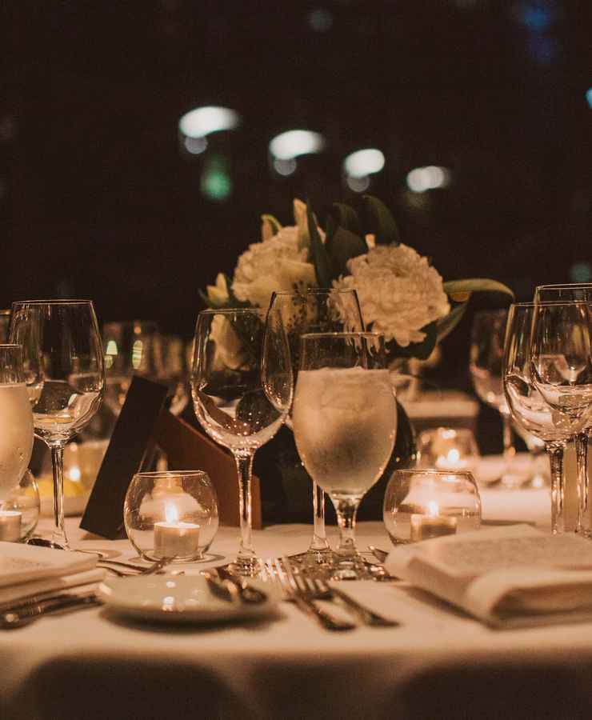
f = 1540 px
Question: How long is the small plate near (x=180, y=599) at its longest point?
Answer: Probably 0.4 feet.

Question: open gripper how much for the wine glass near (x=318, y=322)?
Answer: roughly 0.2 feet

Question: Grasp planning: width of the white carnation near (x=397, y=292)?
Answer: 0.3 feet wide.

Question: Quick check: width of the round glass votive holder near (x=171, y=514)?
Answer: My estimate is 0.3 feet.

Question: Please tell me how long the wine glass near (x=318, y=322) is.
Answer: Roughly 0.8 feet at its longest.

